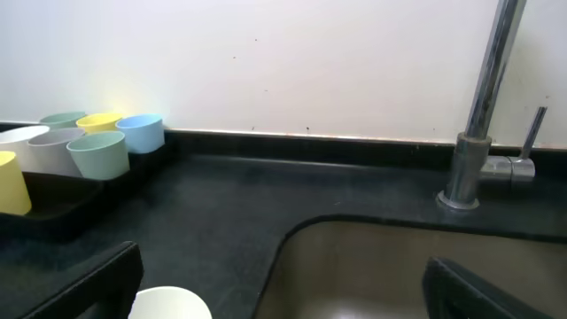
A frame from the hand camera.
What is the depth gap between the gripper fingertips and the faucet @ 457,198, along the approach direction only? 10.1 inches.
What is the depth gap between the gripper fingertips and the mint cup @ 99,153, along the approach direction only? 11.6 inches.
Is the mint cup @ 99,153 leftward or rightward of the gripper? Left.
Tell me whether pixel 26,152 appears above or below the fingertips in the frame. Above.
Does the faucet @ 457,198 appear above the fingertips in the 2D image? Yes.
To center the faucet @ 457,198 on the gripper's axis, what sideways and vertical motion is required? Right: 9.1 inches / down: 5.9 inches.
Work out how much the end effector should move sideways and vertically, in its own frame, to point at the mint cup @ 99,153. Left: 10.5 inches / down: 4.3 inches.
